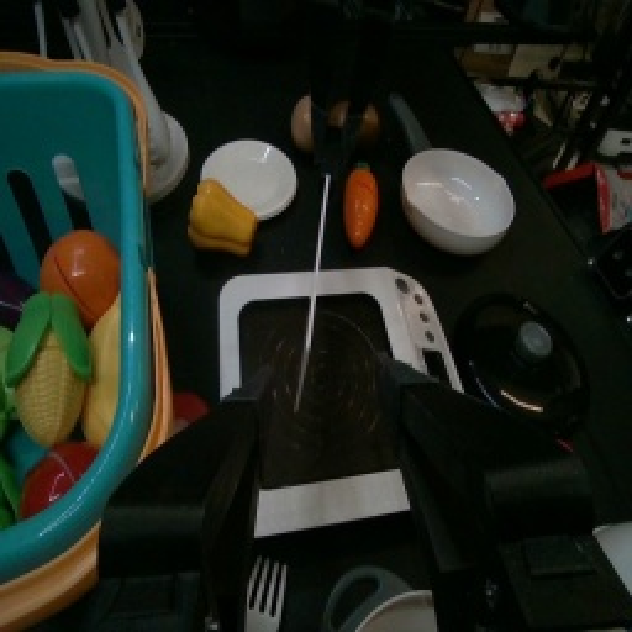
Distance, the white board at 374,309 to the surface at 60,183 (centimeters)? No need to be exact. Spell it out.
Twenty-four centimetres

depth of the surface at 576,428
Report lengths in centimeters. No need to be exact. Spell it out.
Thirty-one centimetres

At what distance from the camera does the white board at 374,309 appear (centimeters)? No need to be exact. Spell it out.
Thirty-two centimetres

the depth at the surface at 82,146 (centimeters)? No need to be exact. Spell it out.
Twenty-seven centimetres

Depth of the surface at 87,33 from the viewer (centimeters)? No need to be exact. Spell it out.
Thirty centimetres

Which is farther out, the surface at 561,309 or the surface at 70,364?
The surface at 561,309

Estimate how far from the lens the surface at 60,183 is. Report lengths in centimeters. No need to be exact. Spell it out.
Twenty-seven centimetres

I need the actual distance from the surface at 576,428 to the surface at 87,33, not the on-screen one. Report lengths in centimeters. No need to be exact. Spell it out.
Forty-five centimetres

